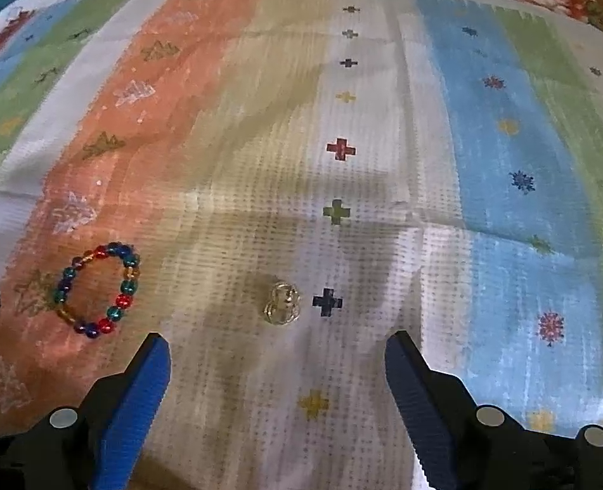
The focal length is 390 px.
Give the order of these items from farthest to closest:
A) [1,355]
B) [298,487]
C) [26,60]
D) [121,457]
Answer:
[26,60] > [1,355] > [298,487] > [121,457]

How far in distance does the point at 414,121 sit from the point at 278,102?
0.108 metres

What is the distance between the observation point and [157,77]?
31.9cm

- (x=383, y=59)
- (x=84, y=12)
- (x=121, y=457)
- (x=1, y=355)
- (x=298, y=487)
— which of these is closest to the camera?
(x=121, y=457)

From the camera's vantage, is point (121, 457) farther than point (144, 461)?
No

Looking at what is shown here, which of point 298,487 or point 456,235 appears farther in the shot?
point 456,235

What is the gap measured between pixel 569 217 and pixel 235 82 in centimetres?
29.0

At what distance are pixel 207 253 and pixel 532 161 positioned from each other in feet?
0.829

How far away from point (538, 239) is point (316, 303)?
0.157m

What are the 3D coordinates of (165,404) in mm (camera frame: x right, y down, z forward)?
(-71, 85, 185)

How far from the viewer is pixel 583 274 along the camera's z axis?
8.43 inches

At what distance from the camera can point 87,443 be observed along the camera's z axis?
6.8cm

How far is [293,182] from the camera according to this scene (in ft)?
0.817

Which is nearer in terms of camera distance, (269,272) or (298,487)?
(298,487)

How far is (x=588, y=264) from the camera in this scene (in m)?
0.218

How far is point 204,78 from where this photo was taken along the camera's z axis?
1.031 ft

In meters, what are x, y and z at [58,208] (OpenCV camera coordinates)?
(-0.180, -0.027, 0.248)

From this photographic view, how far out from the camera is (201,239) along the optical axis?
0.233 m

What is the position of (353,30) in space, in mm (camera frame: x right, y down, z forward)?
(55, -219, 354)

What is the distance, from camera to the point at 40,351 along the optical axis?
19.4 centimetres

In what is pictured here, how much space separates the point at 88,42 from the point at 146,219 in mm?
291

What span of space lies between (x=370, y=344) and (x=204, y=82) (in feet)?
0.838

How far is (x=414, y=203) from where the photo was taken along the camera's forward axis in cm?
23.9
